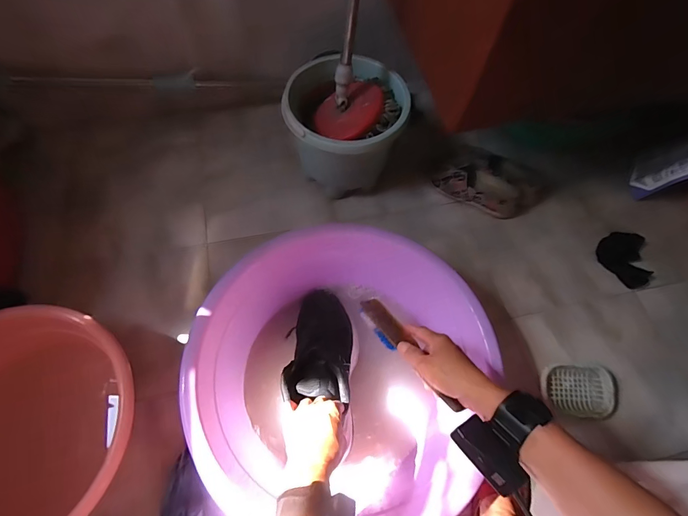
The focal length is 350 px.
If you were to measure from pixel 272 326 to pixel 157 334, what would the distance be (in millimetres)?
215

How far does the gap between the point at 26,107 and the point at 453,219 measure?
98.9 cm

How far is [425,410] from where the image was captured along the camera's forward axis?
0.608 m

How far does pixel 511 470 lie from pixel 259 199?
0.679 m

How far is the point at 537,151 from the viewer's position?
0.930m

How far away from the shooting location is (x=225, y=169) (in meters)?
0.846

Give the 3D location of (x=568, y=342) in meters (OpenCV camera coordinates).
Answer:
(0.455, 0.172, 0.707)

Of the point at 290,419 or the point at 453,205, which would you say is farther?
the point at 453,205

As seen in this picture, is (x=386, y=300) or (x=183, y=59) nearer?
(x=386, y=300)

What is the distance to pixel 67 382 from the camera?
670 mm

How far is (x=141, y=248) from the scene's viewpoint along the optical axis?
0.740m

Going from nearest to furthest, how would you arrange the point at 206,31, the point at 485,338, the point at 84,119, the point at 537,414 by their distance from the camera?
the point at 537,414
the point at 485,338
the point at 206,31
the point at 84,119

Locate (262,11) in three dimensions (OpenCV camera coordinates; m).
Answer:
(-0.179, -0.539, 0.771)

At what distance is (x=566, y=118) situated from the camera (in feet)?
2.817

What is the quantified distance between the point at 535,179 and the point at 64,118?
3.688 ft

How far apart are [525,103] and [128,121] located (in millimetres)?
1035

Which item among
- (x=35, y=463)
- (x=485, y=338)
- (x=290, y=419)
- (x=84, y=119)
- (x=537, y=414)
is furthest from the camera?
(x=84, y=119)

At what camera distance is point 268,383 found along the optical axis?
62.4 centimetres

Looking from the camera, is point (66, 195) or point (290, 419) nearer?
point (290, 419)

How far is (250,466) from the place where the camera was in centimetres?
48.3

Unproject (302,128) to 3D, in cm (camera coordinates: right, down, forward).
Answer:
(-7.7, -24.1, 65.5)

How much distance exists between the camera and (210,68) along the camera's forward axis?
0.823 metres

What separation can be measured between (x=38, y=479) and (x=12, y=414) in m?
0.123
